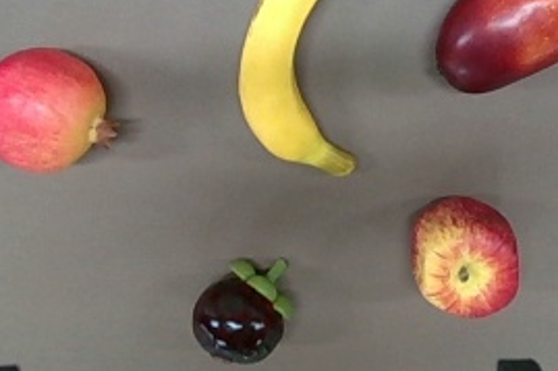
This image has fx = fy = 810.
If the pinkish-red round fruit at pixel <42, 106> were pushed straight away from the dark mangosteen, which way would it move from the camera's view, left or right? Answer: Left.
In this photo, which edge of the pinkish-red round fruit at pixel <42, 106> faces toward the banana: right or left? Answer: Right.
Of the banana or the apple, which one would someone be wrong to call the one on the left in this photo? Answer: The apple.
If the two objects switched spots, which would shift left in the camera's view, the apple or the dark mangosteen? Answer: The apple.
